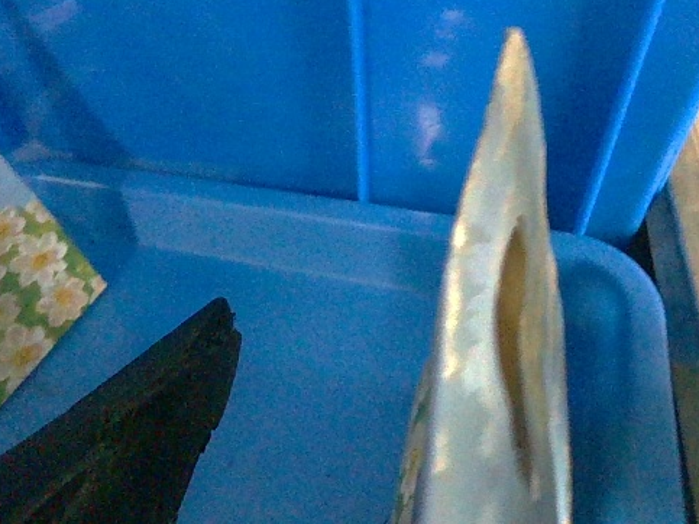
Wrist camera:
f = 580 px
Input: Looking at this frame, should the TCP go left to align with the flower gift bag seen at (22, 284)?
(A) No
(B) Yes
Output: (B) Yes
Input: Need depth of the flower gift bag seen at (22, 284) from the camera.
(A) 229 mm
(B) 365 mm
(C) 582 mm
(D) 144 mm
Output: (A) 229 mm
